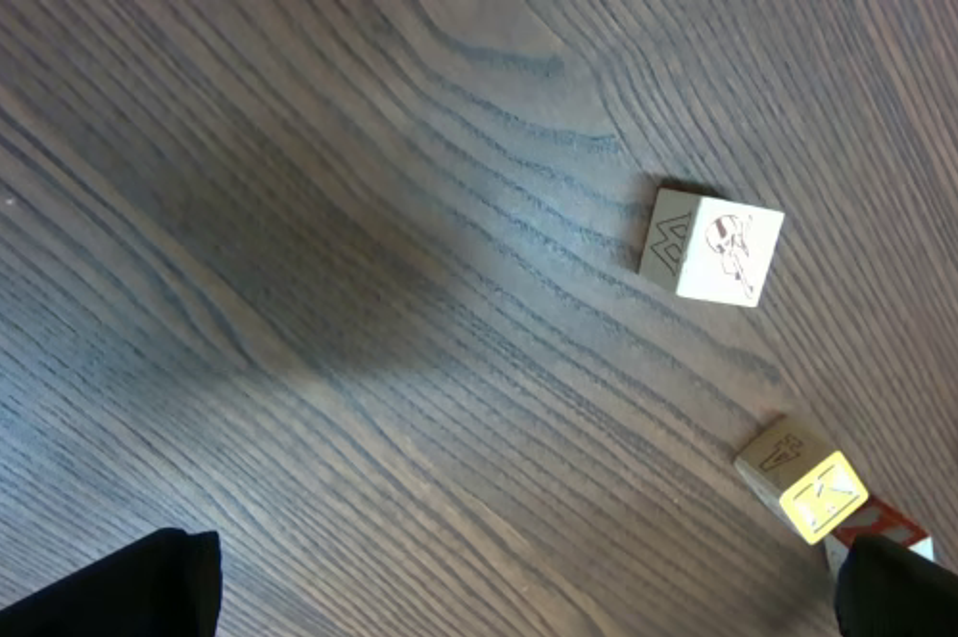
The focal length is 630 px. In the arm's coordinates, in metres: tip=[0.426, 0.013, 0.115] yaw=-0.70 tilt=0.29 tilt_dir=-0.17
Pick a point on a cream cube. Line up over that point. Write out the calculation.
Cream cube: at (709, 248)
Going straight down, the gripper lands at: (411, 337)
Offset right in the image ≈ 0.088 m
Offset up in the image ≈ 0.032 m
Image right, in the arm's axes = (cos(yaw), sin(yaw)) = (cos(-0.70), sin(-0.70)) = (0.765, -0.644)
Image up, in the arm's axes = (-sin(yaw), cos(yaw)) = (0.644, 0.765)
Move = offset right × image right + offset up × image up = 0.088 × (0.765, -0.644) + 0.032 × (0.644, 0.765) = (0.088, -0.032) m
New position = tip + move = (0.426, 0.013) + (0.088, -0.032) = (0.514, -0.019) m
Length of the move = √(0.088² + (-0.032)²) = 0.094 m
Lined up already (within 0.02 m)? 0.094 ≥ 0.02, so no
